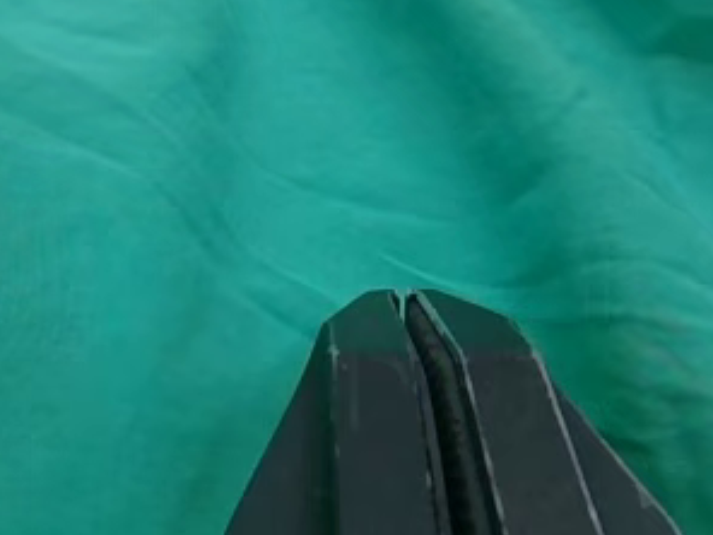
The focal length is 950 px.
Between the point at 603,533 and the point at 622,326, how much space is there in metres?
0.039

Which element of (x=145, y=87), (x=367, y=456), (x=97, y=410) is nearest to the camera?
(x=367, y=456)

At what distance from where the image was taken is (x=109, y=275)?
102 millimetres

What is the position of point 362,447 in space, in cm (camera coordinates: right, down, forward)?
(0.0, 1.2, 6.5)

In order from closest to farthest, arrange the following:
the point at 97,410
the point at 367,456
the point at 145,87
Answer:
the point at 367,456
the point at 97,410
the point at 145,87

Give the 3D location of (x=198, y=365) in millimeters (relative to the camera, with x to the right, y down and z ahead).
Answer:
(-17, 10, 100)

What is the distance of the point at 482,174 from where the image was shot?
0.125m

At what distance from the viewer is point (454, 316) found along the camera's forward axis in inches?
3.16

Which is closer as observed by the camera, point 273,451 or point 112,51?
point 273,451

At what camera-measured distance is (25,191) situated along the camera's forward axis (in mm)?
109

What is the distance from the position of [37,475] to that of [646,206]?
0.074 metres

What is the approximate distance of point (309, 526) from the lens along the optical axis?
6.2cm

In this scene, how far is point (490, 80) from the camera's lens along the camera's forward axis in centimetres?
13.6

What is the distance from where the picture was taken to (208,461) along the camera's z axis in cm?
9.3

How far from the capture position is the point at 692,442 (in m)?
0.088

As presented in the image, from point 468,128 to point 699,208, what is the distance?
32mm

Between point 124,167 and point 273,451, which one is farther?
point 124,167

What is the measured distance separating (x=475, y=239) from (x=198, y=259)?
3.4cm

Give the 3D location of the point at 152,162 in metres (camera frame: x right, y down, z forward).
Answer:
(-0.025, -0.013, 0.116)

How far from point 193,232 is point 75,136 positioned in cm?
2.1

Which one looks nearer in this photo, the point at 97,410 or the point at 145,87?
the point at 97,410

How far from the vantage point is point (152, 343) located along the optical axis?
0.099 m

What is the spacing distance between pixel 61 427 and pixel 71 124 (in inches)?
1.75
